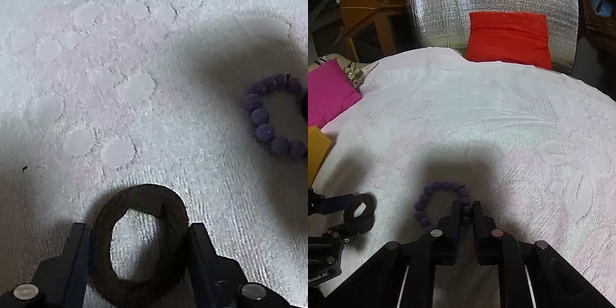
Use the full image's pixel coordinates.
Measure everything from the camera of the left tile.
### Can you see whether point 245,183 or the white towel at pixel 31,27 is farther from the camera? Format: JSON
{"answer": "white towel at pixel 31,27"}

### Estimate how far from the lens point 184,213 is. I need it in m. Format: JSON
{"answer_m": 0.131}

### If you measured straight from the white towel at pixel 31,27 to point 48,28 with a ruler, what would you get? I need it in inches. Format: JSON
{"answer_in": 0.5}

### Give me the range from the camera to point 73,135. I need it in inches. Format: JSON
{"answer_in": 5.9}

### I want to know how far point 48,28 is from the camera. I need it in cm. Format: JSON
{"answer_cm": 18.3}

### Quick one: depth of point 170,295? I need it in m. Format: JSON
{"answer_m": 0.116}

